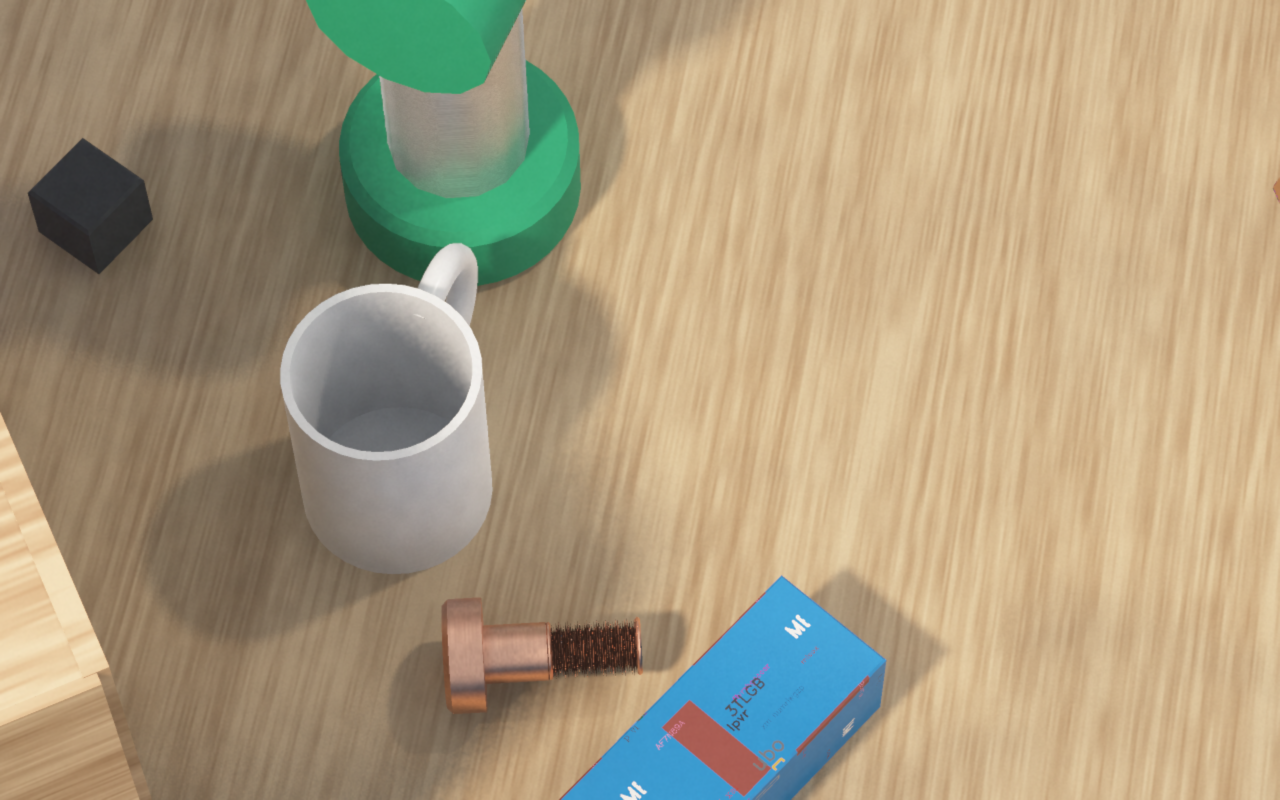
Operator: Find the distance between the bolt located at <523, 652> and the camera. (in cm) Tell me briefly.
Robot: Estimated at 119 cm.
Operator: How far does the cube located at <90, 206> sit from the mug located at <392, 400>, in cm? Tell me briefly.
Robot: Close to 13 cm.
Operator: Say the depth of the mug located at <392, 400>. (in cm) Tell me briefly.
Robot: Somewhere near 126 cm.
